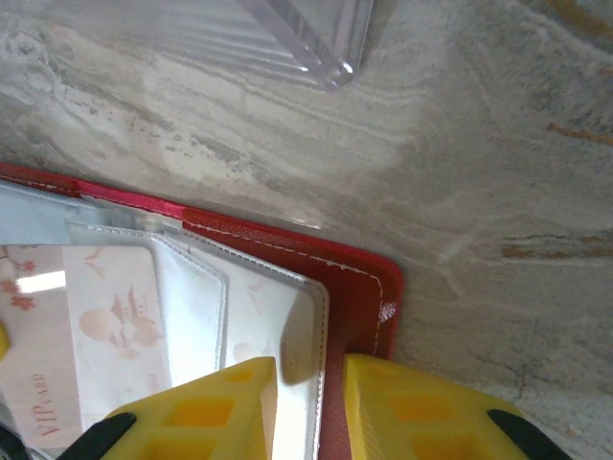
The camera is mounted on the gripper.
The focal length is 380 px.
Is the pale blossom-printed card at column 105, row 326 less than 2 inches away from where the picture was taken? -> No.
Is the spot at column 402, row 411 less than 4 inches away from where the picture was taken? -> Yes.
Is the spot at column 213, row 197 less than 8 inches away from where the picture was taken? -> Yes.
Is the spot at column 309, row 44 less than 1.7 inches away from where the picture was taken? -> No.
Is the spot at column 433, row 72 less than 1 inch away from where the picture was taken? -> No.
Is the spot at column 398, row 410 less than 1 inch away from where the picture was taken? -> No.
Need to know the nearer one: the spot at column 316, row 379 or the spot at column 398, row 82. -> spot at column 398, row 82
